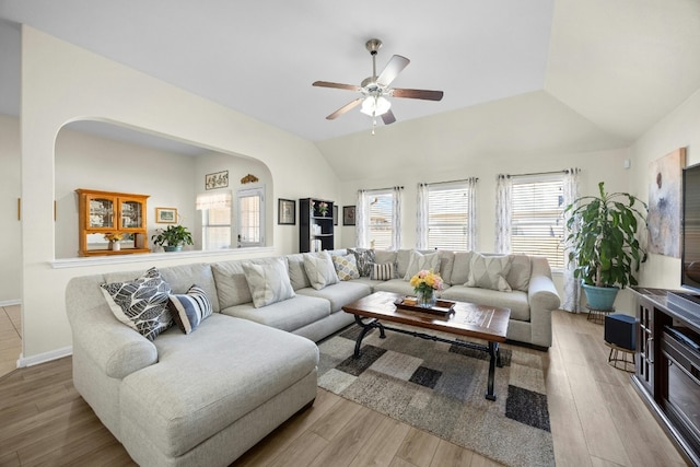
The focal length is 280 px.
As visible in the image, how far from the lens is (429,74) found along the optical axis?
10.4 feet

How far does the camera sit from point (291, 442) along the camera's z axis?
166 cm

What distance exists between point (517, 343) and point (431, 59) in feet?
10.2

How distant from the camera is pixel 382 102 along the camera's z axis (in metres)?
2.59

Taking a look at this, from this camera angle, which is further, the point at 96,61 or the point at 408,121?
the point at 408,121

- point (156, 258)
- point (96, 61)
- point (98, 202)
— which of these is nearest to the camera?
point (96, 61)

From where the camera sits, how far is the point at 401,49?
2729mm

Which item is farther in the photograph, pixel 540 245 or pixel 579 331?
pixel 540 245

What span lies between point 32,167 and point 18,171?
325cm

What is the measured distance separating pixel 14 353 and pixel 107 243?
119 inches

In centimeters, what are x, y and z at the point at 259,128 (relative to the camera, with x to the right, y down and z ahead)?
(-149, -173, 465)

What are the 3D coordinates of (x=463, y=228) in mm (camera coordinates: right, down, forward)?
(2099, -101, 5219)

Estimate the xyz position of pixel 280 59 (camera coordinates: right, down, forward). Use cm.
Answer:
(-73, -182, 294)

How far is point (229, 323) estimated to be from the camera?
222 centimetres

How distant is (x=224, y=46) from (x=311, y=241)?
3294 millimetres

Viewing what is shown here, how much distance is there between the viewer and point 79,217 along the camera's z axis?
4.98 meters

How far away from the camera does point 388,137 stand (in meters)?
5.12

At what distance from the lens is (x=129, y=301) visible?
187 cm

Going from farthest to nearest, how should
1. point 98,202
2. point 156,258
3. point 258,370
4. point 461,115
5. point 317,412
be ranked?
point 98,202 → point 461,115 → point 156,258 → point 317,412 → point 258,370

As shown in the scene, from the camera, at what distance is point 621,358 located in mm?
2678

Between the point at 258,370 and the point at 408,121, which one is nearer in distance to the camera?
the point at 258,370

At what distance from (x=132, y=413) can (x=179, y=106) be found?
3.53m

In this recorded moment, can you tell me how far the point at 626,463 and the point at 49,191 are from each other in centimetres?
475
